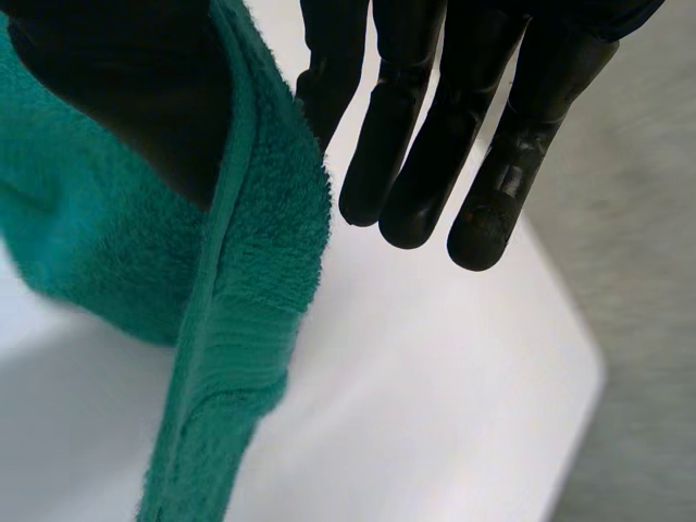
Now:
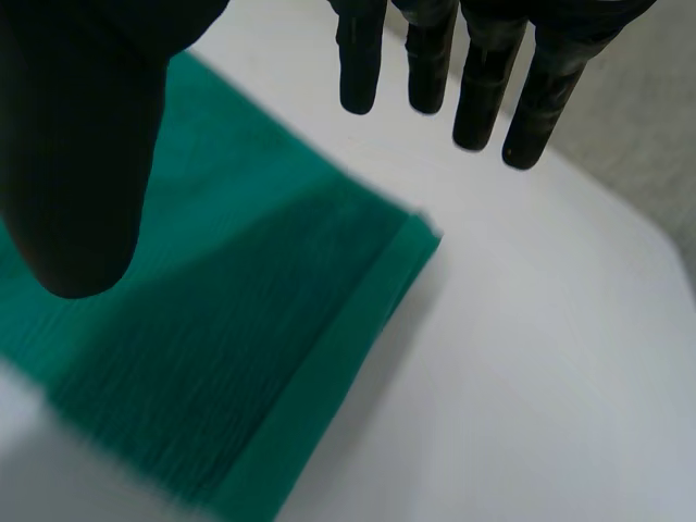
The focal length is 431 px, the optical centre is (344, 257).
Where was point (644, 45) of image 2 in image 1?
[648, 218]
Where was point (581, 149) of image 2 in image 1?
[569, 271]
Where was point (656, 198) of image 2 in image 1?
[608, 335]
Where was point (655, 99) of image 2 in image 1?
[639, 262]
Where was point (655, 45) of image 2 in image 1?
[655, 222]
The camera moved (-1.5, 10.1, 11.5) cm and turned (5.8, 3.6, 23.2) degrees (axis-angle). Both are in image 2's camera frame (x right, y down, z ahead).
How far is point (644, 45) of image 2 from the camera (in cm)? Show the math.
In image 1: (648, 218)
Lens distortion: small
Without the rotation = (648, 218) rotated by (-5.8, -3.6, -23.2) degrees = (576, 156)
Disparity in y = 156 - 45 = 111 px
Pixels from centre = 156 - 257 = -101 px
Depth = (focal length × move down - pixels from centre × move ahead) / disparity = (431 × 10.1 - (-101) × 11.5) / 111 = (4353.1 - (-1161.5)) / 111 = 5514.6 / 111 = 49.7 cm
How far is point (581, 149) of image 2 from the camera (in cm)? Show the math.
In image 1: (569, 271)
Lens distortion: small
Without the rotation = (569, 271) rotated by (-5.8, -3.6, -23.2) degrees = (532, 231)
Disparity in y = 231 - 149 = 82 px
Pixels from centre = 231 - 257 = -26 px
Depth = (focal length × move down - pixels from centre × move ahead) / disparity = (431 × 10.1 - (-26) × 11.5) / 82 = (4353.1 - (-299)) / 82 = 4652.1 / 82 = 56.7 cm
